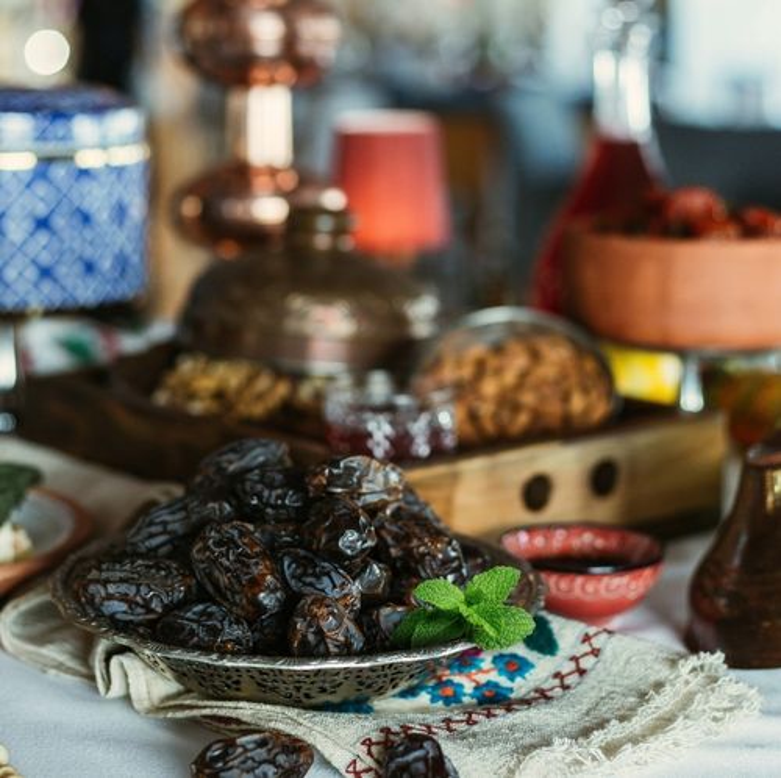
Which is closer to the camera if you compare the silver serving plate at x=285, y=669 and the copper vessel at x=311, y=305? silver serving plate
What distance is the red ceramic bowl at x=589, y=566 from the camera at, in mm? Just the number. 1104
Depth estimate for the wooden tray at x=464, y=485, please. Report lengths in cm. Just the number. 119.8
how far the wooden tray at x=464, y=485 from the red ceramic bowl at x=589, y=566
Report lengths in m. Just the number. 0.115
